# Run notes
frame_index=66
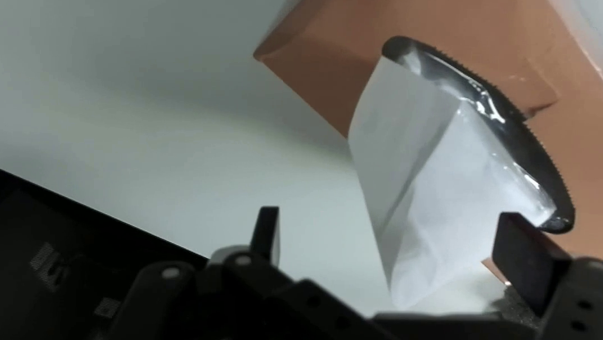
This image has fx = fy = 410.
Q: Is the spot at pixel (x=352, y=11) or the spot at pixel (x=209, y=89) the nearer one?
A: The spot at pixel (x=352, y=11) is nearer.
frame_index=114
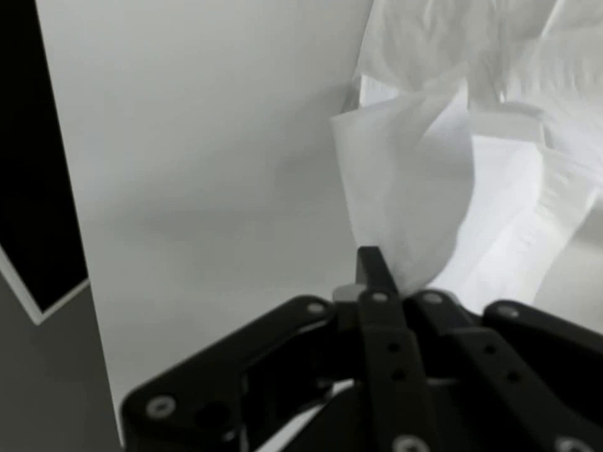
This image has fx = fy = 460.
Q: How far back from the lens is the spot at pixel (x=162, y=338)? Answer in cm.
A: The depth is 51.4 cm.
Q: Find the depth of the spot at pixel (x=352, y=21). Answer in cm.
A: Maybe 31.2 cm.
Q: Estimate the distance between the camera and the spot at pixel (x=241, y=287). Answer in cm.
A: 44.6 cm, roughly.
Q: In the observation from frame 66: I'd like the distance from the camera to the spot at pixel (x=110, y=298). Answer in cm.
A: Its depth is about 165.0 cm.
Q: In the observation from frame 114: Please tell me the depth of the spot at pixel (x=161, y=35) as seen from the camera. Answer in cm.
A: 35.7 cm or so.
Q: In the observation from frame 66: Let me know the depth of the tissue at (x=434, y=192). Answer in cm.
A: Roughly 18.1 cm.
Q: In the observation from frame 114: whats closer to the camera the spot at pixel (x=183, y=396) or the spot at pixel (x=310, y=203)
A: I'd say the spot at pixel (x=183, y=396).
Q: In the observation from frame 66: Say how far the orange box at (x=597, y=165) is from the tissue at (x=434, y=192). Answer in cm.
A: Looks like 9.0 cm.
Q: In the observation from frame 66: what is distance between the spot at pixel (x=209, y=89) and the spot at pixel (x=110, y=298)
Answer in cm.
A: Best guess: 154.3 cm.
